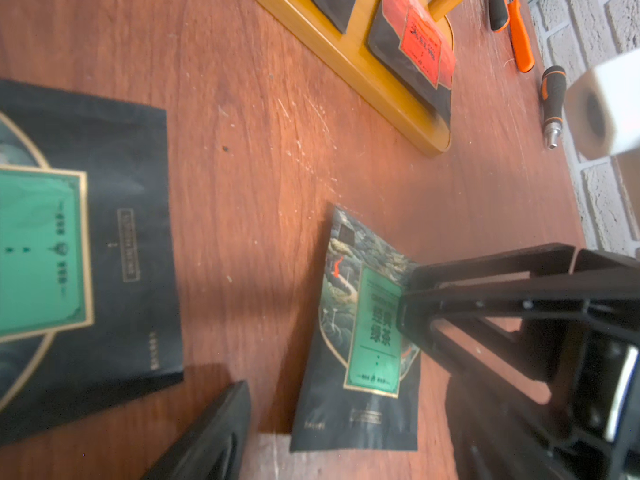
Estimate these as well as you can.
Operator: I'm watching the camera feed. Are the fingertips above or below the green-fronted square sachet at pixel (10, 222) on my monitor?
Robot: Below
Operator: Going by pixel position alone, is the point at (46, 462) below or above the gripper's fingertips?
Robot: Below
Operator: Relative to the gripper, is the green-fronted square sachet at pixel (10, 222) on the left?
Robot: Yes
